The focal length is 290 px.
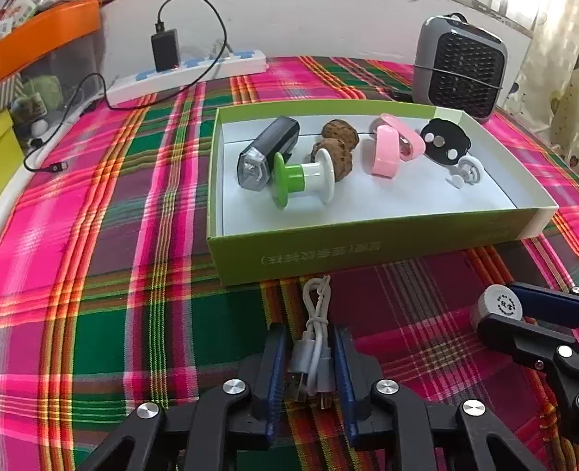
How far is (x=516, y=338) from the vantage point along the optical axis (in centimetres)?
9.0

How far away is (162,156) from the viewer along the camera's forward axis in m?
0.227

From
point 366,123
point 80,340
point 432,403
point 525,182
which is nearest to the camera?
point 432,403

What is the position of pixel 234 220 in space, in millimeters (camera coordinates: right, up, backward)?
(-33, 9, -169)

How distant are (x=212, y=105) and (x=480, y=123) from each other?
33.2 cm

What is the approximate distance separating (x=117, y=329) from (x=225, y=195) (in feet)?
0.351

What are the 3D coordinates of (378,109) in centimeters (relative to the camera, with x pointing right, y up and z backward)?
(7.7, 11.4, -22.8)

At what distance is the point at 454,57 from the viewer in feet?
0.772

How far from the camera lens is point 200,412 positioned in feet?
0.208

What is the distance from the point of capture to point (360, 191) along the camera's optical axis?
18.9cm

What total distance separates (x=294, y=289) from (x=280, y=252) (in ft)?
0.085

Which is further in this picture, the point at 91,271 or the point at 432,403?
the point at 91,271

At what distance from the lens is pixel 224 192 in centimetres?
18.7

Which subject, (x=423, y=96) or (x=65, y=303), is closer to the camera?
(x=65, y=303)

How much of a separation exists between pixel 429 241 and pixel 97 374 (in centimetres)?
18.9

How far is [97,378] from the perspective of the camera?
10.5 centimetres

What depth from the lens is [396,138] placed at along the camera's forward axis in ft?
0.652

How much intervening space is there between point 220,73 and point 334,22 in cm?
28.5

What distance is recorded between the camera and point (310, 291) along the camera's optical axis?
5.46 inches

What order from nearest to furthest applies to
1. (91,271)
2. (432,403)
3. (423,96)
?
(432,403)
(91,271)
(423,96)

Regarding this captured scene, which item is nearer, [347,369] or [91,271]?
[347,369]

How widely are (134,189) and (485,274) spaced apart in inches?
10.11

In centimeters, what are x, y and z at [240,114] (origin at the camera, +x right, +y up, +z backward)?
(-4.0, 9.8, -21.5)
